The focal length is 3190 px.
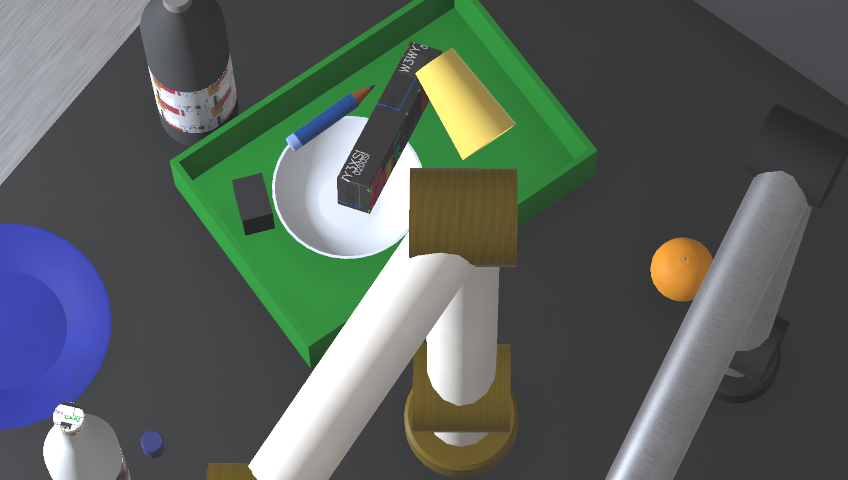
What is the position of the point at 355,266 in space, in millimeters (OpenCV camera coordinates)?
(-74, 29, 3465)

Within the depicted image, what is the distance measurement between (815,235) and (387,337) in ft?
2.295

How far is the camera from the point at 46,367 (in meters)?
3.427

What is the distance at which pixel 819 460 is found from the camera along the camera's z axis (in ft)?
11.119

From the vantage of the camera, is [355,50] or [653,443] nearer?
[653,443]

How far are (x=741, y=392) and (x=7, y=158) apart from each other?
1.257m

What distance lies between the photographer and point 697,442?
11.145ft

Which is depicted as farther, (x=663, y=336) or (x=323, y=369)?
(x=663, y=336)

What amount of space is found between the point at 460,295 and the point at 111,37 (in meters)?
1.367

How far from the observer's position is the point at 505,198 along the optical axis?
293.8cm

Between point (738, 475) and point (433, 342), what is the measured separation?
16.72 inches

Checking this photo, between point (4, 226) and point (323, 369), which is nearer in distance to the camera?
point (323, 369)

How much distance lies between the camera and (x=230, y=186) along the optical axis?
349.8cm

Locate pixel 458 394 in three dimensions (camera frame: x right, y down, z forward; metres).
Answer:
(0.035, 0.156, 3.220)

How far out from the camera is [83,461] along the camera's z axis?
316.6 cm

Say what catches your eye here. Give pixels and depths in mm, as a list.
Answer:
- cylinder (153,444): 3375 mm
- bottle (83,447): 3151 mm

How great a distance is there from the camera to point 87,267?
11.318ft

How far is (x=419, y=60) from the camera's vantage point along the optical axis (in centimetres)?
346.8
